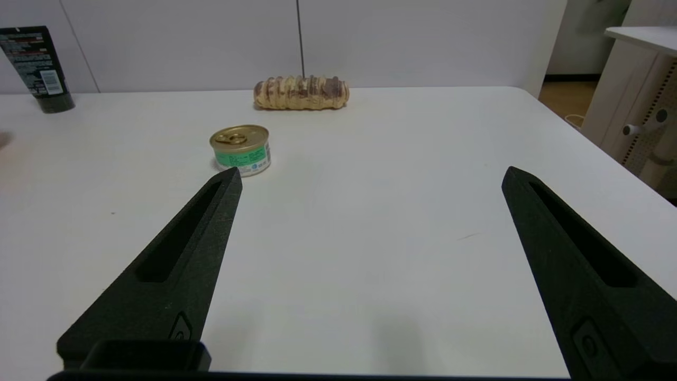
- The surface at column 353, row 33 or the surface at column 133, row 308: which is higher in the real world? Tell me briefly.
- It's the surface at column 133, row 308.
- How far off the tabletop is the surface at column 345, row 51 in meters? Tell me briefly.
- It's 0.065 m up.
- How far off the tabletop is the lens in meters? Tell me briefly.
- It's 0.217 m up.
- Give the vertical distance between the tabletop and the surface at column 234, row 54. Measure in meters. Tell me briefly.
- Its height is 0.065 m.
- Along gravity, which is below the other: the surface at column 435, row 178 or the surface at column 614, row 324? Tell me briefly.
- It's the surface at column 435, row 178.
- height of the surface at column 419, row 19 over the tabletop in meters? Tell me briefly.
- It's 0.114 m up.
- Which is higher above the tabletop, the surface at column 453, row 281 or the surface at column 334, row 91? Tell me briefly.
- It's the surface at column 334, row 91.
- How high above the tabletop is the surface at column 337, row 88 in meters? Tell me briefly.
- Its height is 0.033 m.
